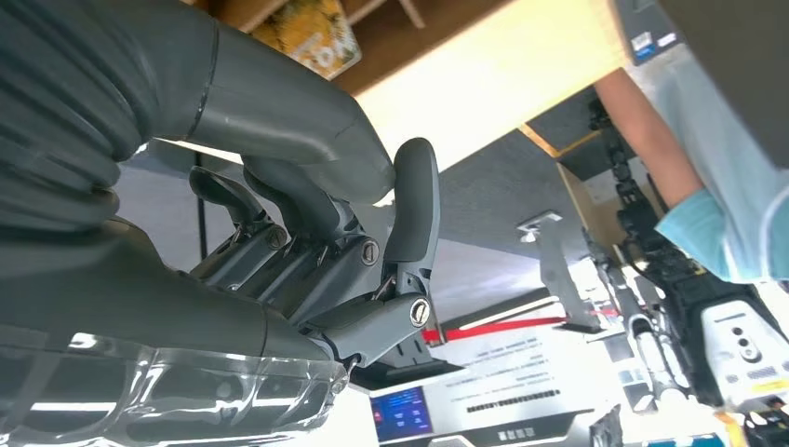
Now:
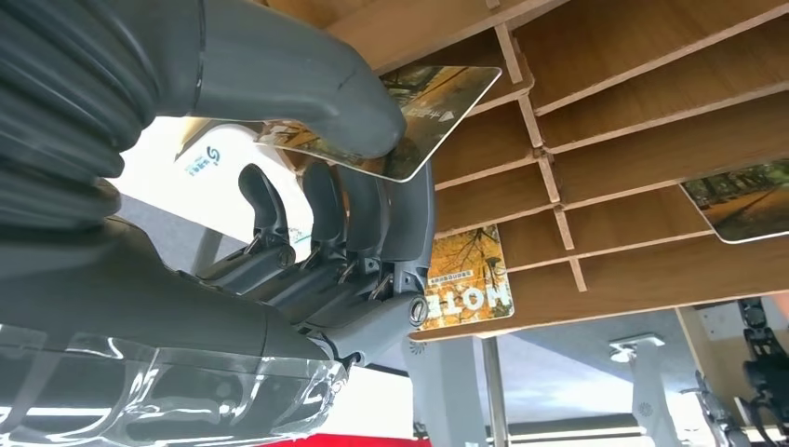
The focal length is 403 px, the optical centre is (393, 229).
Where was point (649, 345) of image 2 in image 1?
[550, 222]
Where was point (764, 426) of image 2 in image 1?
[634, 261]
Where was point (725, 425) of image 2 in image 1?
[605, 265]
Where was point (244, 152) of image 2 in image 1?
out of view
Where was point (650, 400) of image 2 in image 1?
[554, 268]
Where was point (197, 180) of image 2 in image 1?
out of view
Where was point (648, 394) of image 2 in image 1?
[552, 263]
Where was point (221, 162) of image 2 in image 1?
out of view
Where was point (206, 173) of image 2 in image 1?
out of view
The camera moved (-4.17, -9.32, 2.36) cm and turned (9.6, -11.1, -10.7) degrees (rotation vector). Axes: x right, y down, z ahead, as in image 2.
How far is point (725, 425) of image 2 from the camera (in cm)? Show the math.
Match in image 1: (605, 265)
Lens distortion: small
Without the rotation = (605, 265) rotated by (-9.6, 11.1, 10.7) degrees = (709, 399)
Parallax in y = 399 - 425 = -26 px
Pixels from centre = 399 - 229 = 170 px
Depth = (focal length * move down - pixels from centre * move ahead) / parallax = (403 * (-9.32) - 170 * 2.36) / (-26) = (-3755.96 - 401.2) / (-26) = -4157.16 / (-26) = 159.9 cm
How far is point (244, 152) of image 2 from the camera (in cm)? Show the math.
Match in image 1: out of view, so can't triangulate
Estimated depth ~ 25.7 cm
